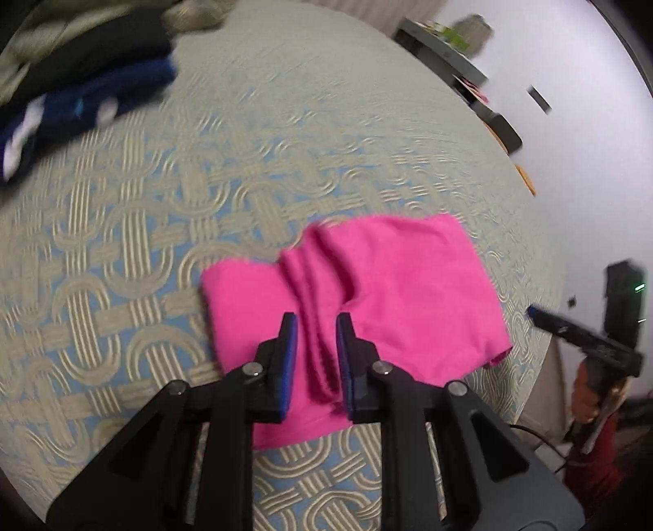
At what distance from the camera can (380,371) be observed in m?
0.074

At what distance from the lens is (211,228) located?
18.3cm

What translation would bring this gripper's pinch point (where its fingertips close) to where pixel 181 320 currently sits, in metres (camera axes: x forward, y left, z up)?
(0.015, 0.088, -0.005)

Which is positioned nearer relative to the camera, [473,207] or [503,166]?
[473,207]

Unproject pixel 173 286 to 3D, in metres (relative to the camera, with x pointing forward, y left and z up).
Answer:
(0.153, 0.097, -0.018)

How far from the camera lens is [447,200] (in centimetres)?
30.9

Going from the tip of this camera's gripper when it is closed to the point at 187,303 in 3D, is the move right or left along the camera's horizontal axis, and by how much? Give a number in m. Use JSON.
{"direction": "left", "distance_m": 0.085}

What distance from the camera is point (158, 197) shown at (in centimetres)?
17.8

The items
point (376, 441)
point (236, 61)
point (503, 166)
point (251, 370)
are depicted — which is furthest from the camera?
point (503, 166)

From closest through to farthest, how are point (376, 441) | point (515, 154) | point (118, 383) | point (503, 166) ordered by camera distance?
point (118, 383) < point (376, 441) < point (503, 166) < point (515, 154)

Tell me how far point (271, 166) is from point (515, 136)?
2.536 m

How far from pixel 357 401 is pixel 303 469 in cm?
12.8

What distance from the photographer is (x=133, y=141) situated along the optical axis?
186 mm

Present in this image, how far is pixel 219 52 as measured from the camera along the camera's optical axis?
0.941 feet

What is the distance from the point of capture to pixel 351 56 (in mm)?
446

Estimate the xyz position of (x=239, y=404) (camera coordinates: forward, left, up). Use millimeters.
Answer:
(61, 21, -41)

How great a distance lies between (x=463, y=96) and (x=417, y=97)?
1.777 metres

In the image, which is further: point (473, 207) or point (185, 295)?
point (473, 207)

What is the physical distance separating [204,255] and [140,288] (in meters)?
0.054

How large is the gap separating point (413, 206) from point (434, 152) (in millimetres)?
159

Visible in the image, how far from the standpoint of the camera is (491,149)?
53.5cm

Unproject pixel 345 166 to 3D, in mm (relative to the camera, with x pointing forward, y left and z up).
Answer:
(265, -33, 103)

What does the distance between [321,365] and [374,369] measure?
0.076 m

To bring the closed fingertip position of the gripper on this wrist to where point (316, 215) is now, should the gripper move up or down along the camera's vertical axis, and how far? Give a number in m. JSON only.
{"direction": "up", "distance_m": 0.074}

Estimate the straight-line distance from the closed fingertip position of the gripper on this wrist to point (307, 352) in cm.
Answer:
3.1

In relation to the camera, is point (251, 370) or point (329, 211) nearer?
point (251, 370)

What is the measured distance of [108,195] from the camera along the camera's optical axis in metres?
0.158
